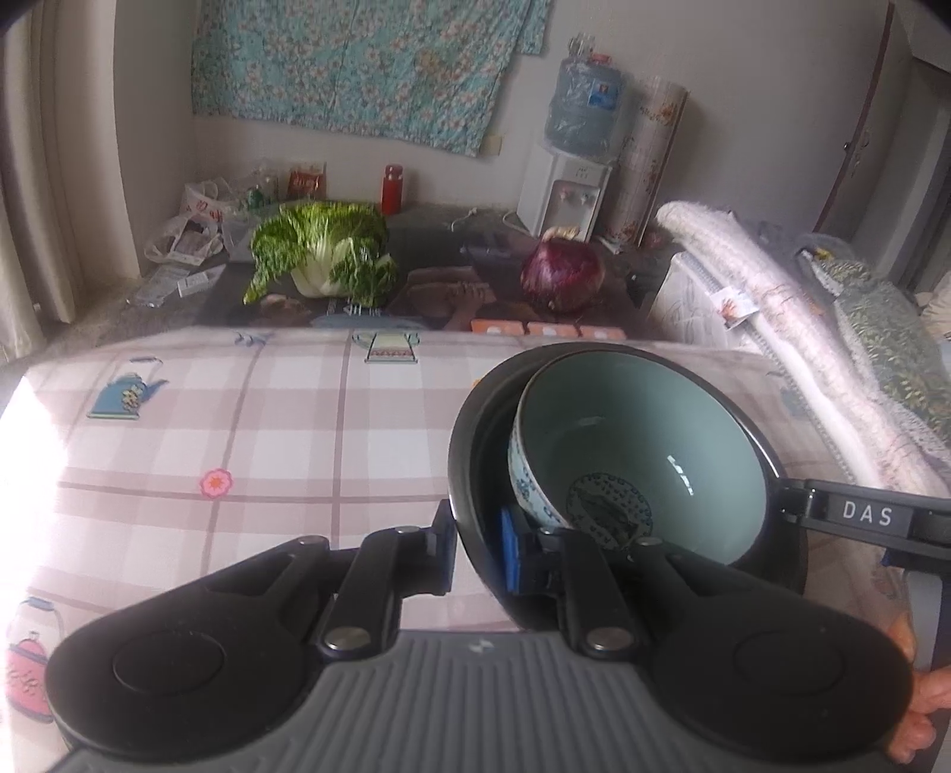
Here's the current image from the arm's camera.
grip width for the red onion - 89 mm.
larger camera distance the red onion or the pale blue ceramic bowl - The red onion.
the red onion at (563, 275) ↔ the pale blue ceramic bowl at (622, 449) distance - 304 mm.
